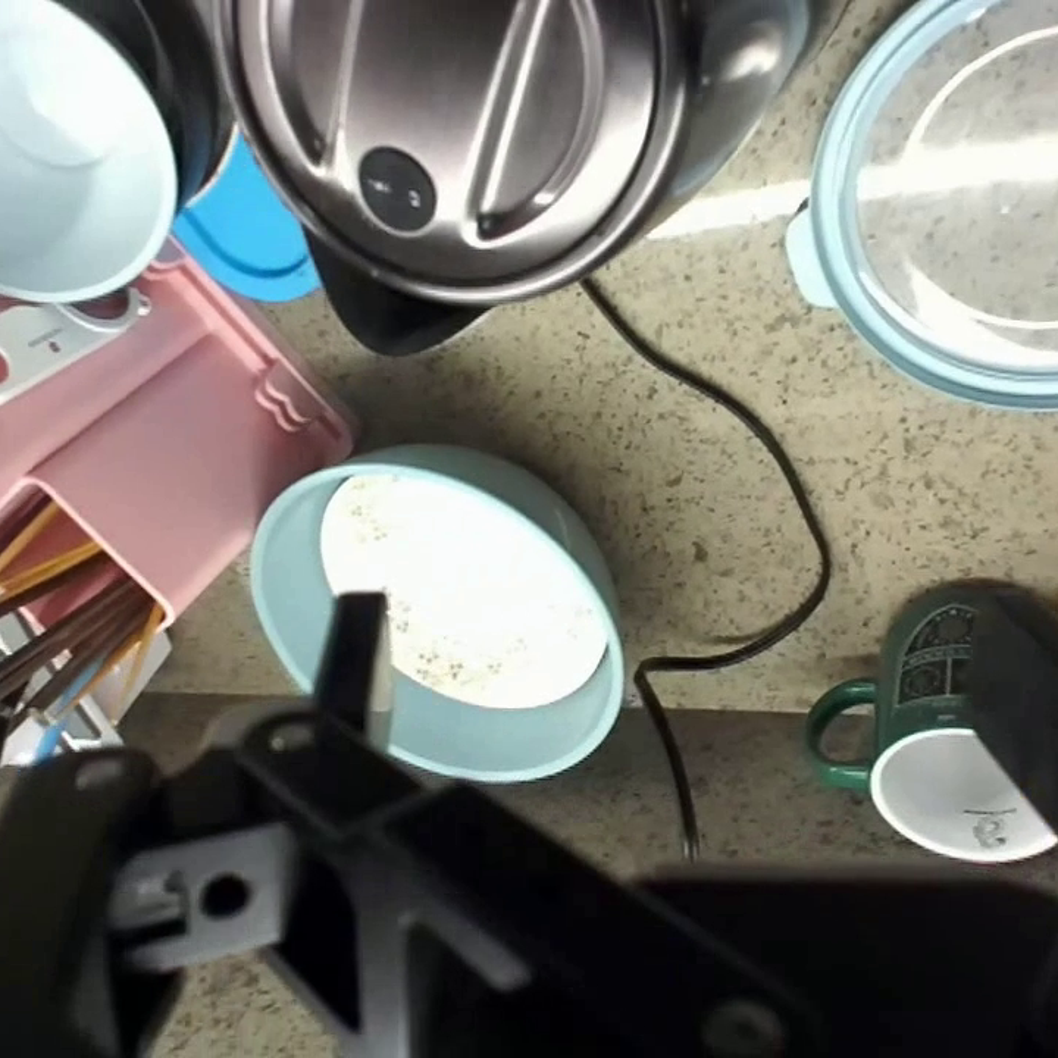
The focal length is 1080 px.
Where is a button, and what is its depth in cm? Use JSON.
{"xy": [397, 188], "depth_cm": 24.2}
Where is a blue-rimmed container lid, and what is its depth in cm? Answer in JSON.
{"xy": [234, 229], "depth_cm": 58.1}
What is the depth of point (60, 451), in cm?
51.9
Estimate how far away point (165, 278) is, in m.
0.600
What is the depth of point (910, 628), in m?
0.549
